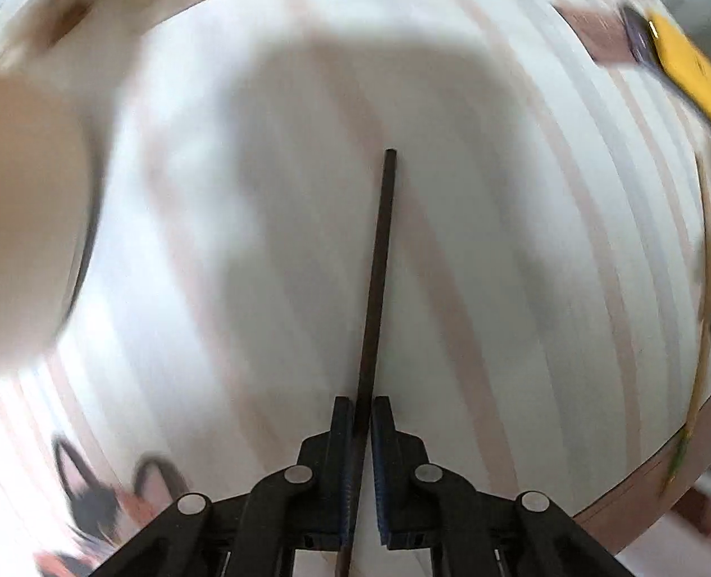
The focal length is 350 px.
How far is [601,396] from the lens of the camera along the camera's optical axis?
5.15 inches

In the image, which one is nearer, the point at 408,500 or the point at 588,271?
the point at 408,500

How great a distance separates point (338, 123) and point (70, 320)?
0.158 metres

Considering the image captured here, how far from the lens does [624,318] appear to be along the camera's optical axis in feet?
0.434

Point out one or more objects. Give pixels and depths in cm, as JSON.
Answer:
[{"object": "dark chopstick", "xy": [375, 300], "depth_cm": 13.1}, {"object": "striped tabletop", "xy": [497, 216], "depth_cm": 13.3}]

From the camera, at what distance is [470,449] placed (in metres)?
0.129

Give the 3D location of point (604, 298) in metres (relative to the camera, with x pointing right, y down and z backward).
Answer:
(0.118, 0.002, -0.132)

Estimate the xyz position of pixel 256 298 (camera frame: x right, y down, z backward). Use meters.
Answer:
(-0.039, 0.003, -0.130)

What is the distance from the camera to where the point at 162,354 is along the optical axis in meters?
0.129

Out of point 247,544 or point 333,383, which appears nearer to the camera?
point 247,544

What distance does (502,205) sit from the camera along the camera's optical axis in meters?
0.133

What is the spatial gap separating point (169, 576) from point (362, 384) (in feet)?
0.329

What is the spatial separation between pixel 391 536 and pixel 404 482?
15 mm

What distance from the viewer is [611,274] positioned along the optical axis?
13.3 cm

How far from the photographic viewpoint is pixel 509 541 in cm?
5.1

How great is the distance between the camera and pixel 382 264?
5.18 inches

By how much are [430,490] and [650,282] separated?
0.165m
